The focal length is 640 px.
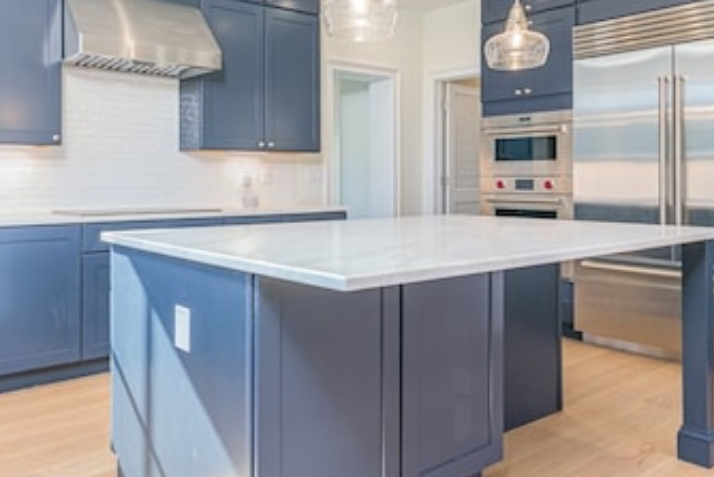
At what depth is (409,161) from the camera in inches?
233

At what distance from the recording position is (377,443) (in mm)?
1960

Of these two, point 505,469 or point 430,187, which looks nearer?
point 505,469

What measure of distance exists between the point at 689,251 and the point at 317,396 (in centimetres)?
166

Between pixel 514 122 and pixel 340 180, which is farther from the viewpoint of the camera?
pixel 340 180

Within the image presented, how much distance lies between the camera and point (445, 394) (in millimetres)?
2180

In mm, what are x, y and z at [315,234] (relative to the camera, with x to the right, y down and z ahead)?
(-149, -20, 2222)

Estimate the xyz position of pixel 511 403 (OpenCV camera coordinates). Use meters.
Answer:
(0.65, 0.69, 2.96)

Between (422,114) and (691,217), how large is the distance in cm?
271

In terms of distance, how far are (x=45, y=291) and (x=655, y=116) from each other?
3584 millimetres

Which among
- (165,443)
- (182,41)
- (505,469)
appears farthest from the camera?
(182,41)

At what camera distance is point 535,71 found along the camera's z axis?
4516 mm

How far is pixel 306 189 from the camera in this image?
515 cm

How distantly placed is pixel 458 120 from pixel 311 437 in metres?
4.75

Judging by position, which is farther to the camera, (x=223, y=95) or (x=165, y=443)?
(x=223, y=95)

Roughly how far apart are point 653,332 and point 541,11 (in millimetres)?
2193

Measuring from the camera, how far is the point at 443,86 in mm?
5937

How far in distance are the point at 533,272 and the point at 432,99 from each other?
3355 millimetres

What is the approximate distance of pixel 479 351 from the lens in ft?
7.54

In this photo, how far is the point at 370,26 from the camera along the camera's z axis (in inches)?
84.0

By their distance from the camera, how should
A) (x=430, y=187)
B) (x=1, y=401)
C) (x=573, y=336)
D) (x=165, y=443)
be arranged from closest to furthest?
1. (x=165, y=443)
2. (x=1, y=401)
3. (x=573, y=336)
4. (x=430, y=187)

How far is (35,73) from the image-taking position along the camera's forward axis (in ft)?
11.2

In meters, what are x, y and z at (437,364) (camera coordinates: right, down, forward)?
(0.24, 0.39, 2.14)
